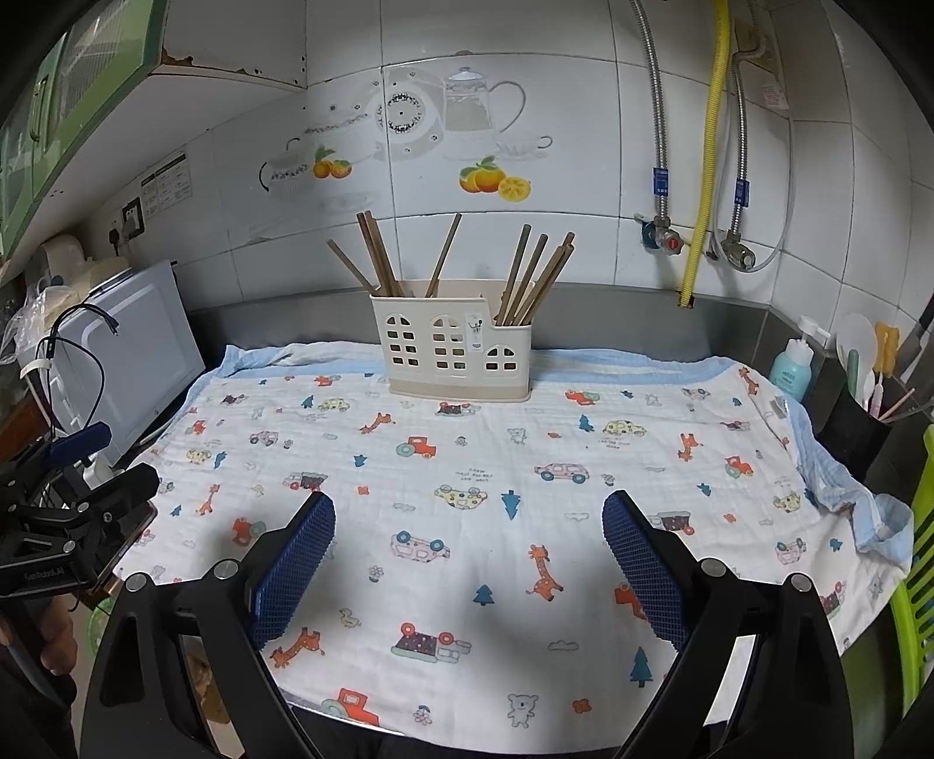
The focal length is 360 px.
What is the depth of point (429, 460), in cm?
38.5
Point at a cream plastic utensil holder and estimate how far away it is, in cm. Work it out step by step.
Pixel: (442, 346)
Endpoints: (380, 340), (530, 340)
Size in pixels = 530 - 380 = 150 px
Real size ≈ 18.8 cm
Depth = focal length · real size / size in pixels = 360 · 18.8 / 150 = 45.1 cm
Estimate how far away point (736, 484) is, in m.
0.311
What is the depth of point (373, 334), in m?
0.568
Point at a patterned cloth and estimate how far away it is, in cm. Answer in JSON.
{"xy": [468, 596], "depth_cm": 25.6}
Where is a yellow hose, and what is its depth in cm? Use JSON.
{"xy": [708, 138], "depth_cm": 29.9}
